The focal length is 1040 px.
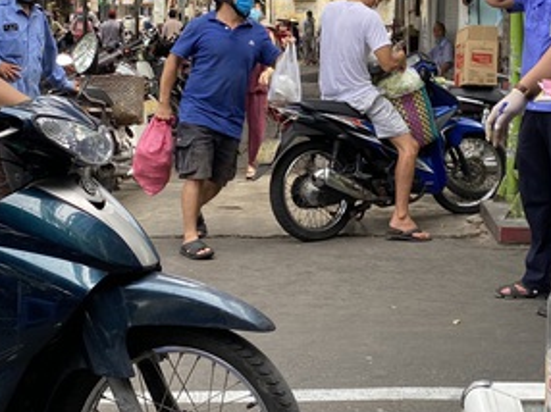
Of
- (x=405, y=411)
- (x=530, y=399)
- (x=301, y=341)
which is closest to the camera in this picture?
(x=530, y=399)

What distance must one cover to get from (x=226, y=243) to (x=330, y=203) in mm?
712

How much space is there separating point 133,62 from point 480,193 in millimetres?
6934

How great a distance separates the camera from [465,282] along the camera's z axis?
224 inches

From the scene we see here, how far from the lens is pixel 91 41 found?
845cm

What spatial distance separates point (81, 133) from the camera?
2632mm

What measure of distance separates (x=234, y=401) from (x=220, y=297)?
49 centimetres

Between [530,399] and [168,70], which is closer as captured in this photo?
[530,399]

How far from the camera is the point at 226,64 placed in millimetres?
6353

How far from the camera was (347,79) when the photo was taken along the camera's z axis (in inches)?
266

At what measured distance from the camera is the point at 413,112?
22.4 feet

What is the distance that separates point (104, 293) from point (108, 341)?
12 centimetres

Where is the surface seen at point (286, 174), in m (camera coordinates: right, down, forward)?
(0.07, -0.21, 6.82)

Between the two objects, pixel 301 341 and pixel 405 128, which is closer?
pixel 301 341

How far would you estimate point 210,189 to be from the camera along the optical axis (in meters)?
6.55

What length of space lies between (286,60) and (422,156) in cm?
113

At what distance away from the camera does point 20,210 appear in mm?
2659

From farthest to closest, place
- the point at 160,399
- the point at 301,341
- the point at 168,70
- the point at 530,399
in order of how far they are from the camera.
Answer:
the point at 168,70
the point at 301,341
the point at 160,399
the point at 530,399

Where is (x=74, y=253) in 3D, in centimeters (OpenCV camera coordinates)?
(-47, 11, 258)

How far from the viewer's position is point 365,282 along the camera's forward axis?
574 centimetres

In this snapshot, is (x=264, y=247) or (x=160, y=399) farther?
(x=264, y=247)

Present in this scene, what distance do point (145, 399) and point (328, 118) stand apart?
4.13 m

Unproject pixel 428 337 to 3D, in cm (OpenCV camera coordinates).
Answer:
(70, 60, 472)
